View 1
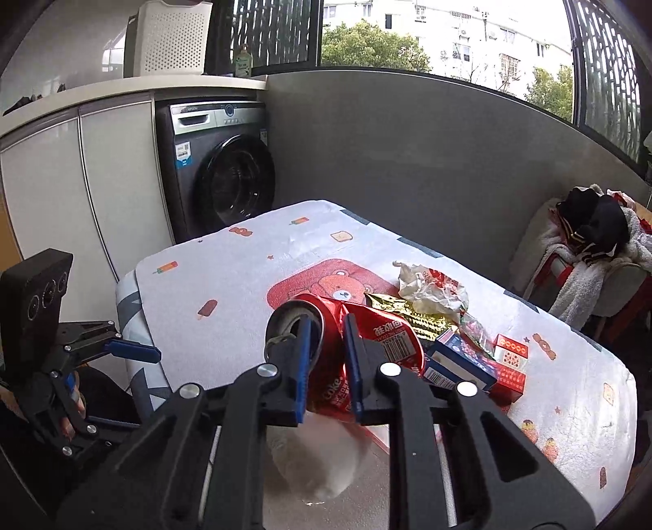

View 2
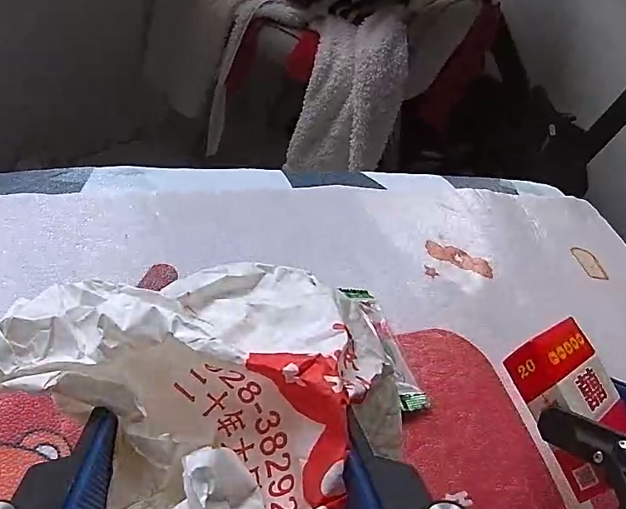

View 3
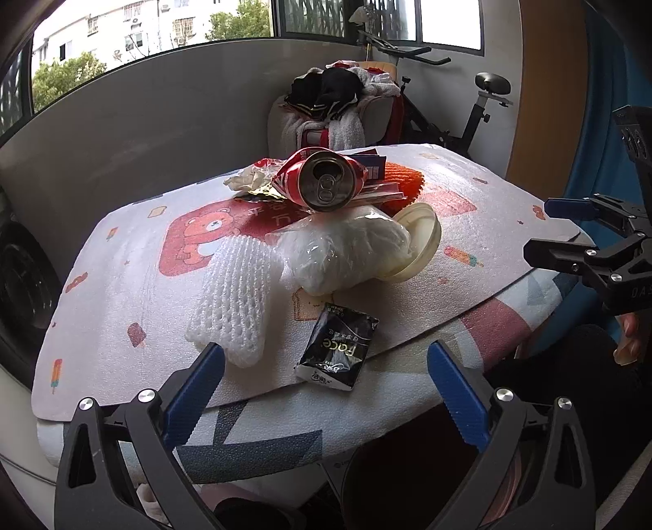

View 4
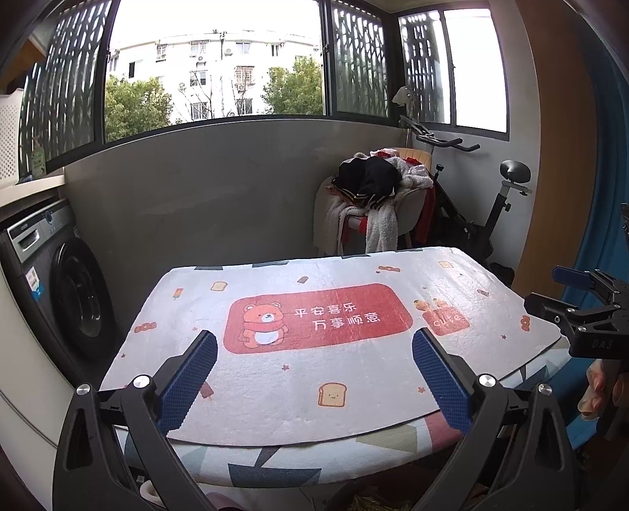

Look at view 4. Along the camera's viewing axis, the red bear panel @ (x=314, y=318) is 485 millimetres out.
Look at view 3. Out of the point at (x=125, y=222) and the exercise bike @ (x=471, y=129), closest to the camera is the point at (x=125, y=222).
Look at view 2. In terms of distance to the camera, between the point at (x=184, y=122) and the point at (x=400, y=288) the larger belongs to the point at (x=184, y=122).
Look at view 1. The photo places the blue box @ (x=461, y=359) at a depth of 192 millimetres.
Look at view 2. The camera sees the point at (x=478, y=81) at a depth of 1261 millimetres.
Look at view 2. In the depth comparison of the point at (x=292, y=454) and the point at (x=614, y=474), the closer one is the point at (x=292, y=454).
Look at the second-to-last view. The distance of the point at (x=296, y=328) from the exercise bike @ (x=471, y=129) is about 1414 millimetres.
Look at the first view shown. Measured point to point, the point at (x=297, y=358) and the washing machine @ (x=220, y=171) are 944 millimetres apart.
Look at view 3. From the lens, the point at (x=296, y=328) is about 218 millimetres away.
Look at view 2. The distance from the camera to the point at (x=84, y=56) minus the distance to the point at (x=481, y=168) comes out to -309 millimetres.
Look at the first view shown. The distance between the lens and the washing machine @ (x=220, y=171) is 857 millimetres.
